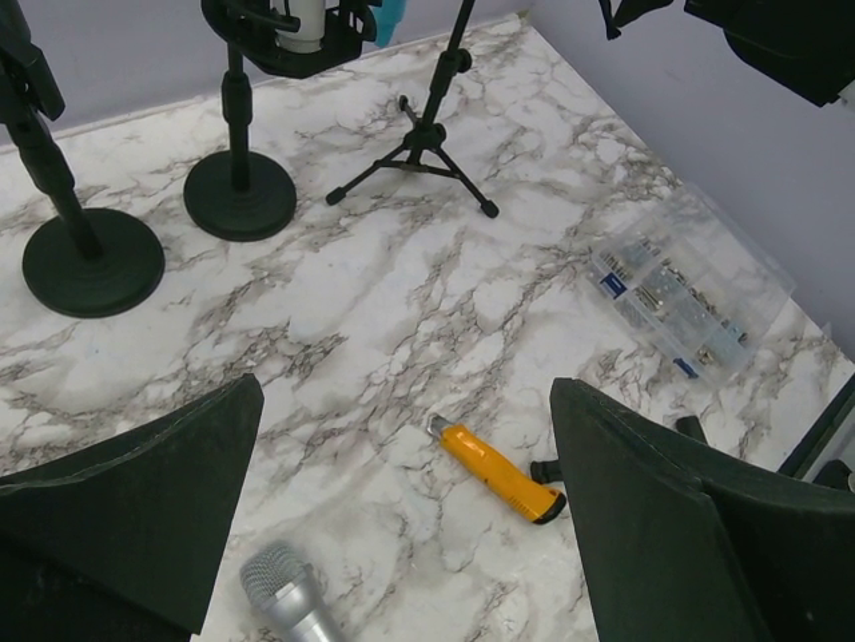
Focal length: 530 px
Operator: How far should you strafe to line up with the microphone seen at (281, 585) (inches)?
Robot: For the microphone seen at (281, 585): 3.8 in left.
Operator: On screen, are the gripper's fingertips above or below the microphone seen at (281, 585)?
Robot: The gripper's fingertips appear above the microphone seen at (281, 585) in the photo.
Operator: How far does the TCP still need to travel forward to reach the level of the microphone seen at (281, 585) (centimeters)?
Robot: 1.3 cm forward.
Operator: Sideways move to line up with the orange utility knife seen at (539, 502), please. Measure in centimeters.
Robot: Around 10.2 cm right.
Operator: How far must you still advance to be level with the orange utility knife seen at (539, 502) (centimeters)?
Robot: About 9.6 cm.
